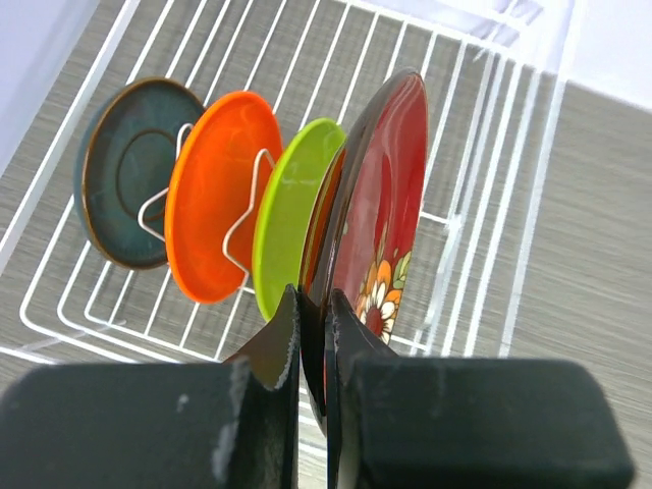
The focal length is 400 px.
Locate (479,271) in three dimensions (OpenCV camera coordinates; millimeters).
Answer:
(140, 23, 366)

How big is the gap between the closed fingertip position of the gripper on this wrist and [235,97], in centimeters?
15.9

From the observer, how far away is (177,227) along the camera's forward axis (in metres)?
0.23

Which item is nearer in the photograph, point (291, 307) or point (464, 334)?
point (291, 307)

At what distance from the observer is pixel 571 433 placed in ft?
0.10

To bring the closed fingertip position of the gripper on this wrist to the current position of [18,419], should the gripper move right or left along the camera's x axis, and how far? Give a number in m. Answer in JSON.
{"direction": "left", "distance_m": 0.021}

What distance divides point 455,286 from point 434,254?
3.5 centimetres

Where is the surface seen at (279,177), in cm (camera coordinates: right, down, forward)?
(-2.6, -3.8, 22.3)

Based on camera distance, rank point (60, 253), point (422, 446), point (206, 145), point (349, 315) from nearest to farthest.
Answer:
point (422, 446) < point (349, 315) < point (206, 145) < point (60, 253)

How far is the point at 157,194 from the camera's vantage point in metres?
0.28

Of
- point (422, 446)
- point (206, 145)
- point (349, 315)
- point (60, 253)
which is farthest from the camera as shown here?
point (60, 253)

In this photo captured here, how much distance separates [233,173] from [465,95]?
10.04 inches

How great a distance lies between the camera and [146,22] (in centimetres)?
39.0

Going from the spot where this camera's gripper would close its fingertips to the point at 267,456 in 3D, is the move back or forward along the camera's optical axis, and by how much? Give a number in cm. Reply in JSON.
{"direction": "back", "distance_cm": 9.5}

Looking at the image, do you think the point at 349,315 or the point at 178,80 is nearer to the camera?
the point at 349,315

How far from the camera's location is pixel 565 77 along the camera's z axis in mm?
407

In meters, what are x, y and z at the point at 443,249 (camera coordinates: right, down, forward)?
(0.107, 0.002, 0.368)

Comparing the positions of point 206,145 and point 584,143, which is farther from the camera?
point 584,143

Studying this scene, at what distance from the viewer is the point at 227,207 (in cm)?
28.3

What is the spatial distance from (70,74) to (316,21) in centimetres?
24.2

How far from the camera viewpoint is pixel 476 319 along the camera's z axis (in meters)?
0.36

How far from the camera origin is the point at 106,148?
0.25 meters

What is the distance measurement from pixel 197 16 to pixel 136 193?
0.744 ft

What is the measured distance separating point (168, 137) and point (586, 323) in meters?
0.39

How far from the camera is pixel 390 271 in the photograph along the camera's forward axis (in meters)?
0.22

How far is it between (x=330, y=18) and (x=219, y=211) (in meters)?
0.26

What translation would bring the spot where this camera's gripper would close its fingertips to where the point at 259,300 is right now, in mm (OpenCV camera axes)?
(-37, 13, 88)
